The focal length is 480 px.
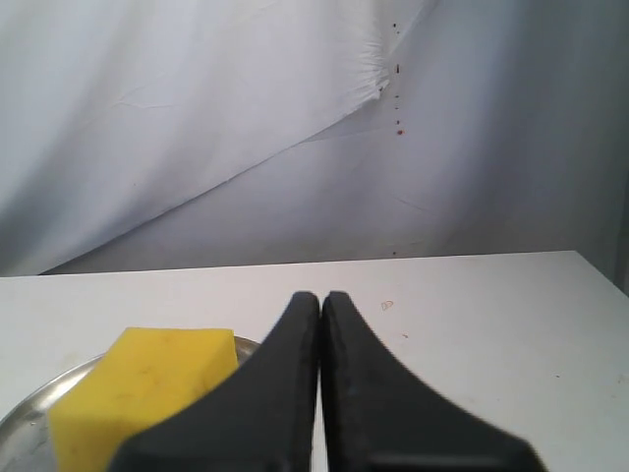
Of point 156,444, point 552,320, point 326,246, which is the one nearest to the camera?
point 156,444

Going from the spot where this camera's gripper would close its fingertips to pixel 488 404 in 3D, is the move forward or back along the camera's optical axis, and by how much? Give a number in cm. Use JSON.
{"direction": "forward", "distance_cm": 30.2}

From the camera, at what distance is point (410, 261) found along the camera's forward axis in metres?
0.698

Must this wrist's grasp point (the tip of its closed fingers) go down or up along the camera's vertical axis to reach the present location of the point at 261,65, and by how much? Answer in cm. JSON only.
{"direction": "up", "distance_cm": 26.3}

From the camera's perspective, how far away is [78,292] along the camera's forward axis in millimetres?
684

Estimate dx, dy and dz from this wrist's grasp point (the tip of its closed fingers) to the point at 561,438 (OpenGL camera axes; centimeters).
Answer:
(19.2, -14.0, -26.2)

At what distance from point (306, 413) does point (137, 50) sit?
2.510 ft

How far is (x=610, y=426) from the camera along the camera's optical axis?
39.1 centimetres

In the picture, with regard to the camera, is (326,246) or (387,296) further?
(326,246)

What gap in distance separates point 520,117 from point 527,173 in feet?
0.315

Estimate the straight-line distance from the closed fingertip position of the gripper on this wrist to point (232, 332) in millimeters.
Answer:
347

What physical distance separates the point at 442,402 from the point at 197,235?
0.833 m

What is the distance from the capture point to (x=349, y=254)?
0.874 meters

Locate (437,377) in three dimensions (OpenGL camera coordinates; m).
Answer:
(0.117, -0.151, -0.459)

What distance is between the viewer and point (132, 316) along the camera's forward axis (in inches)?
24.07

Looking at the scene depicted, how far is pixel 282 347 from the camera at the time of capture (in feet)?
0.297

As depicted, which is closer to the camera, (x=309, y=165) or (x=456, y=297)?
(x=456, y=297)

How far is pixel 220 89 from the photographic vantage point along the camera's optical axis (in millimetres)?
752

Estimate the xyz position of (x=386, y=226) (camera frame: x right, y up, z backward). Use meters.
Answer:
(0.129, -0.018, -0.852)

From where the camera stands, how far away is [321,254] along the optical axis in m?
0.876

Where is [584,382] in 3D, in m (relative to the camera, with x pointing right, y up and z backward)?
(0.244, -0.149, -0.441)

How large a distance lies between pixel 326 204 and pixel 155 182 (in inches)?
11.50

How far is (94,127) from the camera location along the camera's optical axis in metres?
0.781

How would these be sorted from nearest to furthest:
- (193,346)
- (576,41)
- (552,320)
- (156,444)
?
(156,444)
(193,346)
(552,320)
(576,41)

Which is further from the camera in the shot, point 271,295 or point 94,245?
point 94,245

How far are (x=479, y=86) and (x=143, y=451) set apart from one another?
79.2cm
